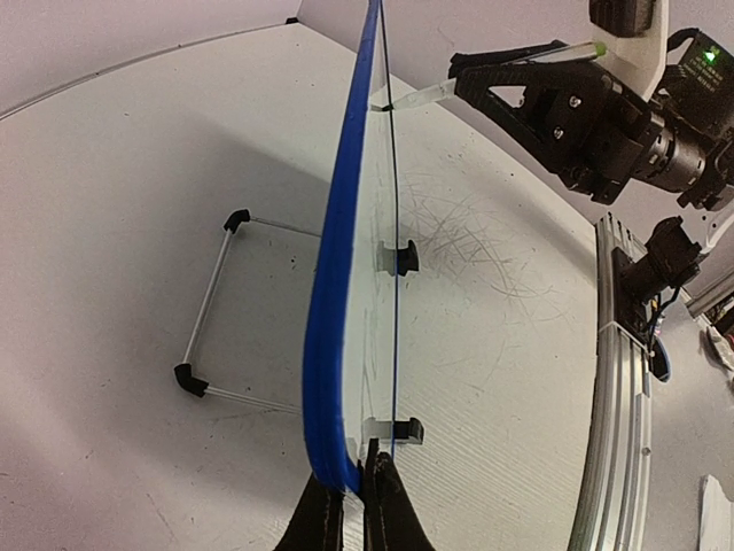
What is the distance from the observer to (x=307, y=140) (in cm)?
44.1

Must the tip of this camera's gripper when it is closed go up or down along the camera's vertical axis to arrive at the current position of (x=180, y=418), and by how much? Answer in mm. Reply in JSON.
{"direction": "down", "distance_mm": 43}

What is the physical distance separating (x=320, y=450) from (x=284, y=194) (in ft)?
1.096

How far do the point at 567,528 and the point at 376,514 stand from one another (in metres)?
0.336

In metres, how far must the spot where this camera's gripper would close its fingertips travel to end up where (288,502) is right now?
0.159

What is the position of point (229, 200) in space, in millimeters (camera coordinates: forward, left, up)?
(340, 116, 62)

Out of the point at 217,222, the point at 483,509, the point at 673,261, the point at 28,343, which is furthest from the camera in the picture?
the point at 673,261

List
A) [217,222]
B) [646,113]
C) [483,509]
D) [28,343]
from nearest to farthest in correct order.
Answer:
[646,113], [28,343], [483,509], [217,222]

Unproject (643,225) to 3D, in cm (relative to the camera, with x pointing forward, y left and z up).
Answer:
(63.1, -57.1, 8.5)

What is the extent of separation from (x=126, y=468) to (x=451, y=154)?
552 mm

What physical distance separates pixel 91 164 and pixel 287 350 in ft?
0.835

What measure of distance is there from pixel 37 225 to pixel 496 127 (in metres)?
0.688

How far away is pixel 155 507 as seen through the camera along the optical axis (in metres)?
0.179

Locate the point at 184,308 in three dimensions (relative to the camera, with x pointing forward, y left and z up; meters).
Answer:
(0.264, 0.126, -0.029)

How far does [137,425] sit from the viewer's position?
204 millimetres

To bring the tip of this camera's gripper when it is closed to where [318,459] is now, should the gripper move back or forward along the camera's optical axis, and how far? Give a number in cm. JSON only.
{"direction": "back", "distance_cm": 3.1}

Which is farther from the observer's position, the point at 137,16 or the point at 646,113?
the point at 137,16

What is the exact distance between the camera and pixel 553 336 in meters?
0.409

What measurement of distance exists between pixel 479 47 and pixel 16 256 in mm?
734

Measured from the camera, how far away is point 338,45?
676 millimetres

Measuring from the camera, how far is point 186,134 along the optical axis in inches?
14.59

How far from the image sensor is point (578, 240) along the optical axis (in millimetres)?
581

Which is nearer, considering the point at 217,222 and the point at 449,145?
the point at 217,222

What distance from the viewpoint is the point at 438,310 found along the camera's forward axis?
1.186 feet

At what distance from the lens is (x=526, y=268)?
466 millimetres

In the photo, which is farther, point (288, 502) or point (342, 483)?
point (288, 502)

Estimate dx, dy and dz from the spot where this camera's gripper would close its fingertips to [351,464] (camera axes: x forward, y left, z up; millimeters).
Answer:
(-24, 1, 14)
